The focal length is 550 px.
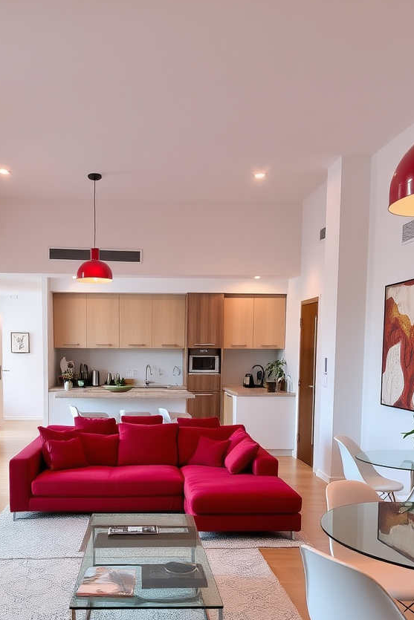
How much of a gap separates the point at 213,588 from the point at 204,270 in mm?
5253

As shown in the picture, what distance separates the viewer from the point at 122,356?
864cm

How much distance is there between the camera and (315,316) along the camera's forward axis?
283 inches

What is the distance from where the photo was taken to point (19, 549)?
12.6ft

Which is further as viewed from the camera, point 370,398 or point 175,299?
point 175,299

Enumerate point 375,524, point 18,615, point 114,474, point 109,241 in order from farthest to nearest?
point 109,241, point 114,474, point 18,615, point 375,524

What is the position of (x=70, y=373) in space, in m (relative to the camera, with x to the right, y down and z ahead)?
(-2.06, 0.98, 8.12)

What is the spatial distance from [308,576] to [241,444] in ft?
10.1

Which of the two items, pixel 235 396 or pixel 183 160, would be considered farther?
pixel 235 396

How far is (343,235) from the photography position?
593 cm

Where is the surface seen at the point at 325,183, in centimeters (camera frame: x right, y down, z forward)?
(134, -143, 685)

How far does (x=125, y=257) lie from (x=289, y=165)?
235 centimetres

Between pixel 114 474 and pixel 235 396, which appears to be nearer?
pixel 114 474

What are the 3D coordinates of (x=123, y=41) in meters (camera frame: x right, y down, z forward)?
(-0.54, -1.65, 3.65)

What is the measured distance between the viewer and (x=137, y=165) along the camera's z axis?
20.1 feet

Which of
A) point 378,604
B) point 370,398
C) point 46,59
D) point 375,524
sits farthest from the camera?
point 370,398

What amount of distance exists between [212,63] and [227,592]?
3455mm

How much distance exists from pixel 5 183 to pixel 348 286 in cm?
412

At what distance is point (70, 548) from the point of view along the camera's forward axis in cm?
390

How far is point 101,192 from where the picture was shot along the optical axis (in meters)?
7.09

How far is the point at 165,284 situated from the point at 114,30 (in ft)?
16.1

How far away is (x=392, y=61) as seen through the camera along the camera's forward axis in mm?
4048

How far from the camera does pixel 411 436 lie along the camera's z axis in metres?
4.92
